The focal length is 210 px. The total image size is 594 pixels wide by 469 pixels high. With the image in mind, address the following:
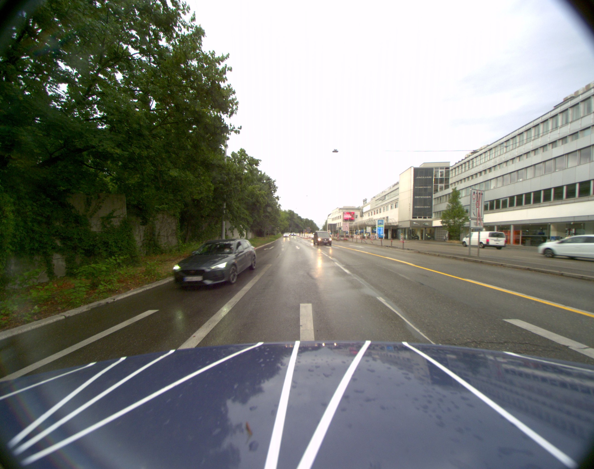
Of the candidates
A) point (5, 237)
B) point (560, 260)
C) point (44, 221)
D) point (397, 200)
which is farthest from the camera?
point (397, 200)

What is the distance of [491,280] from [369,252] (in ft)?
32.4

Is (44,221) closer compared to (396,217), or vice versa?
(44,221)

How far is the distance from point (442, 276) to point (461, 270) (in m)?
1.82

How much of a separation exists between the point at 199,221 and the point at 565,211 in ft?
124

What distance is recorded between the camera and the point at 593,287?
5898mm

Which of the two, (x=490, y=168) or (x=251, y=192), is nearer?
(x=251, y=192)

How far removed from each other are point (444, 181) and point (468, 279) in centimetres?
5756

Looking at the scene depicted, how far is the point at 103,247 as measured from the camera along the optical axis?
26.4 ft

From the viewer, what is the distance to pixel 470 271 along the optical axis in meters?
8.43

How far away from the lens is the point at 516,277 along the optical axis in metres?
7.13

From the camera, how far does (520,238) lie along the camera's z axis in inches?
1164

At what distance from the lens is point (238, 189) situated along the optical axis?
16.7 m

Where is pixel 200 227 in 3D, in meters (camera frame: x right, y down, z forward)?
(-8.56, -0.80, 18.26)

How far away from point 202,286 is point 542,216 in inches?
1517

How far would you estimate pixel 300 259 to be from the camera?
42.4 feet

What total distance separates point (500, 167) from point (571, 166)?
15.8 metres

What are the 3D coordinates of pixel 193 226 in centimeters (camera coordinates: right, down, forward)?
(-895, -90, 1791)

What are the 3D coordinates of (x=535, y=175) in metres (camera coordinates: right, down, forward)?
(32.06, -8.30, 28.17)

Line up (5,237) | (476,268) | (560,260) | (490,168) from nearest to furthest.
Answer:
(5,237), (476,268), (560,260), (490,168)

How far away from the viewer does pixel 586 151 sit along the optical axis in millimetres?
22609

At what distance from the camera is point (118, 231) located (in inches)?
339

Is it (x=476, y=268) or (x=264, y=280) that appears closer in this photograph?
(x=264, y=280)
